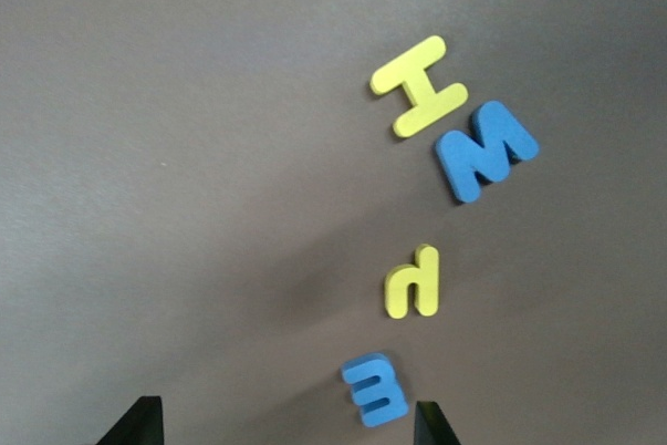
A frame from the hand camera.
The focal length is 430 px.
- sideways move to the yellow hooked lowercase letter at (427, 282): Right by 6 cm
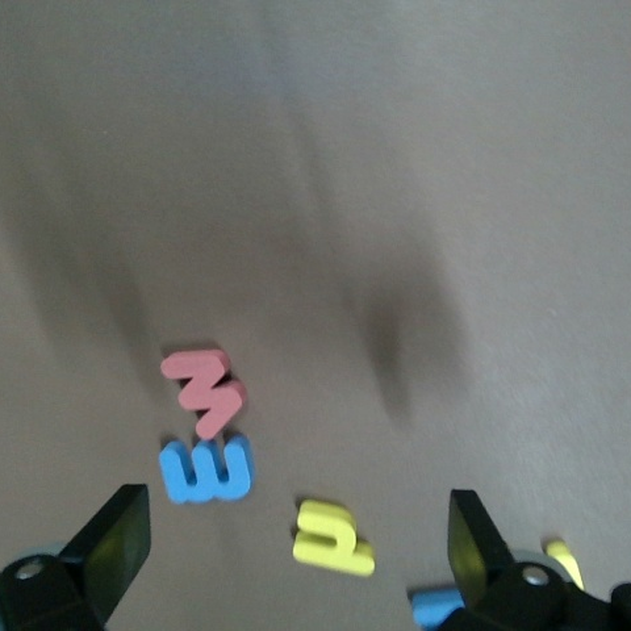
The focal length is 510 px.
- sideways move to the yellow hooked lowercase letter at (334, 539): Right by 1 cm
